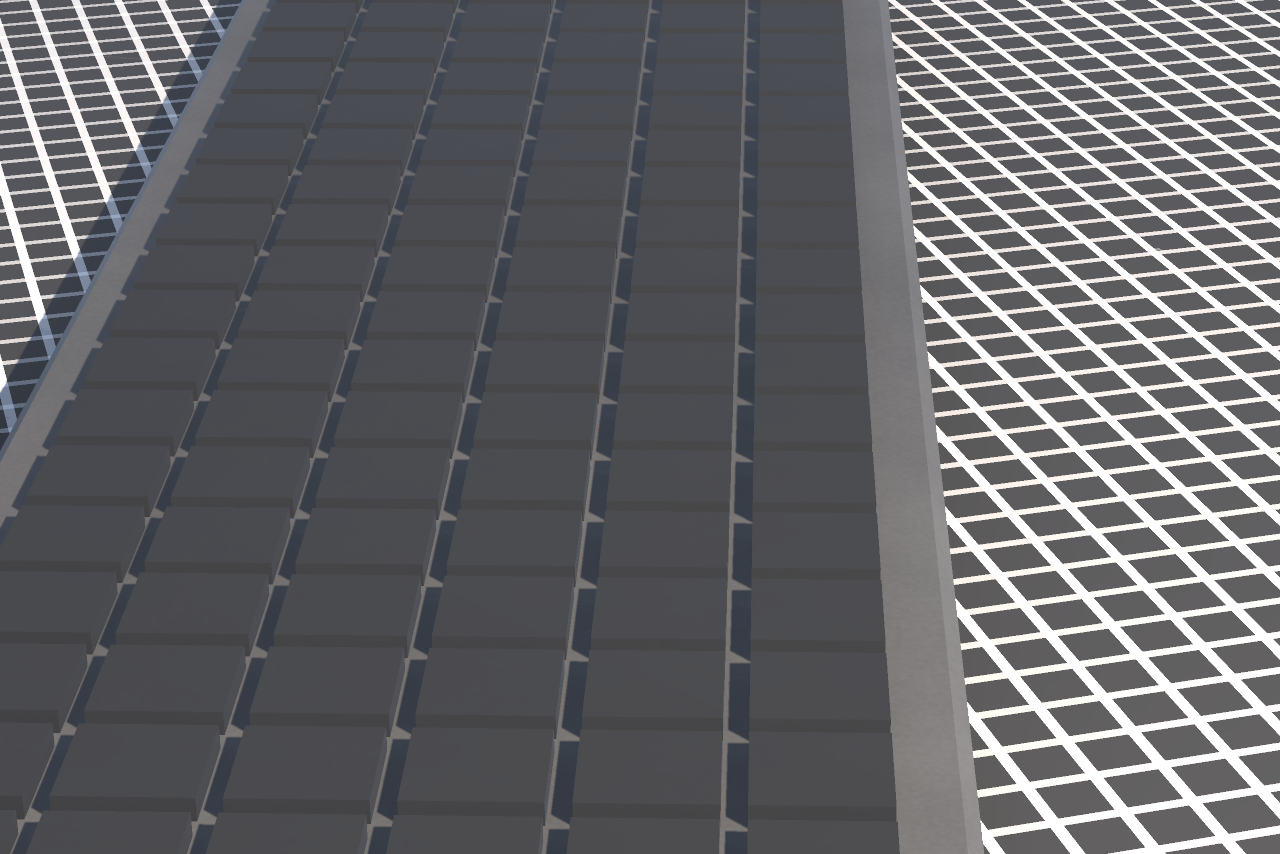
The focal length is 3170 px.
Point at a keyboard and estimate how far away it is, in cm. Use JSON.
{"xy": [496, 455], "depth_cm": 42.6}
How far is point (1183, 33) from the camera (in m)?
0.65
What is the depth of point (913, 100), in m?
0.62
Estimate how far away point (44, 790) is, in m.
0.35
